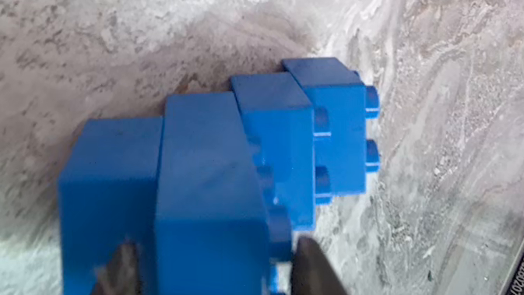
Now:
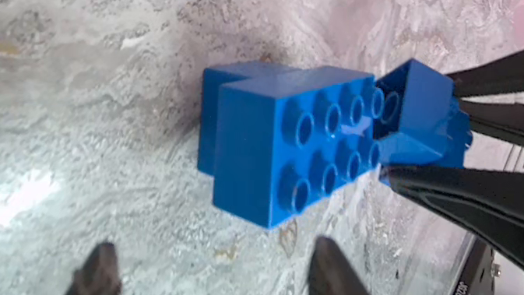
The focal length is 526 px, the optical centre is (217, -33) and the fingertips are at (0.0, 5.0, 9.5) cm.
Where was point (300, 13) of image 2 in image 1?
[244, 12]
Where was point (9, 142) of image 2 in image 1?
out of view
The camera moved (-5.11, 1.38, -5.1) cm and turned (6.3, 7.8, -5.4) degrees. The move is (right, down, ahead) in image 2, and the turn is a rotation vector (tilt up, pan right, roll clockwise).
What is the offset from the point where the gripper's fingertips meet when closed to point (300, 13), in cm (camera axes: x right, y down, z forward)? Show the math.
Same point in image 1: (244, 12)
Lens distortion: small
Without the rotation = (244, 12) rotated by (-6.3, -7.8, 5.4) degrees = (165, 70)
Parallax in x = 165 - 300 = -135 px
Pixels from centre = 165 - 217 = -52 px
Depth = (focal length × move right - pixels from centre × move ahead) / parallax = (526 × (-5.11) - (-52) × (-5.1)) / (-135) = (-2687.86 - 265.2) / (-135) = -2953.06 / (-135) = 21.9 cm
Right of the camera = (x - centre x) × depth / focal length = (300 - 217) × 21.9 / 526 = 3.5 cm
Down from the camera = (y - centre y) × depth / focal length = (13 - (-33)) × 21.9 / 526 = 1.9 cm
Offset = (right, down, depth) - fingertips = (3.5, 1.9, 21.9) - (0.0, 5.0, 9.5) = (3.5, -3.1, 12.4) cm
Is that point where the fingertips would close? no
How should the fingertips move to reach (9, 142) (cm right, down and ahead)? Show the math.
Same point in image 1: out of view, so can't triangulate
Estimated depth ≈ 11.9 cm
Right of the camera ≈ -4.7 cm
Down from the camera ≈ 3.7 cm
Offset = (right, down, depth) - fingertips = (-4.7, 3.7, 11.9) - (0.0, 5.0, 9.5) = (-4.7, -1.3, 2.4) cm
Is that point where the fingertips would close? no
